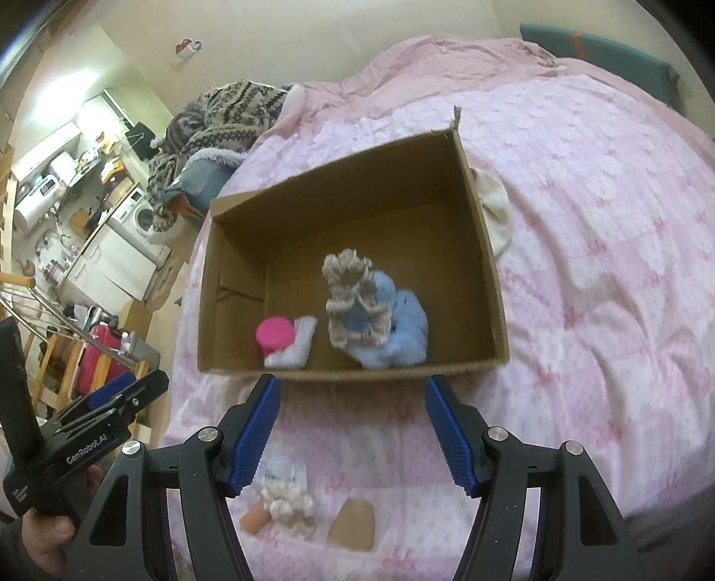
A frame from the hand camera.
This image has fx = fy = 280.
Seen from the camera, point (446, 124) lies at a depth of 52.2 cm.
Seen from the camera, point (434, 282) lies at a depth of 27.2 cm.
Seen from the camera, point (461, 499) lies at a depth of 15.5 cm.
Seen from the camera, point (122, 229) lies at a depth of 196.6 cm.
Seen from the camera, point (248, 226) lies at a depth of 32.2 cm.
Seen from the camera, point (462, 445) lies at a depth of 7.0 cm.
